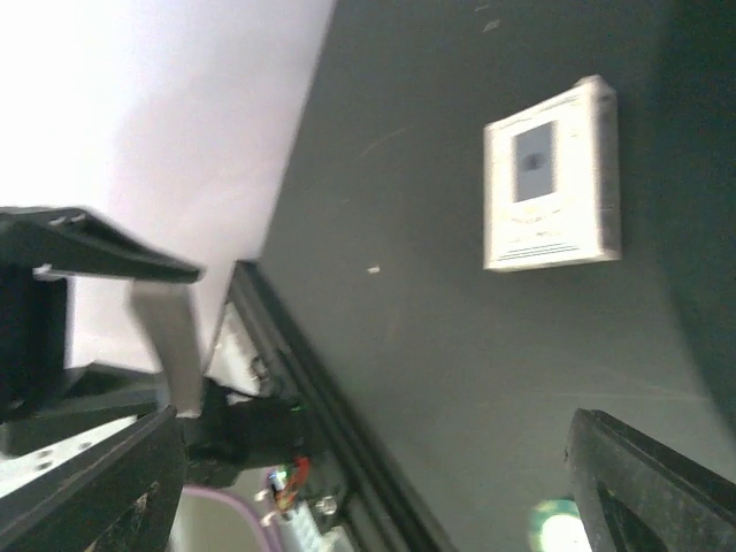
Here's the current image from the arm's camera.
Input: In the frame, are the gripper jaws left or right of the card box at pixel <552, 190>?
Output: Left.
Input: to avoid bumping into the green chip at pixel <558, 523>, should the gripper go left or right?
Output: Left.
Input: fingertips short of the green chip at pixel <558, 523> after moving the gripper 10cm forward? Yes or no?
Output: No.
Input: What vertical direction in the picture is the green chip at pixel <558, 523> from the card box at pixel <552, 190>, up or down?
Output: Down.
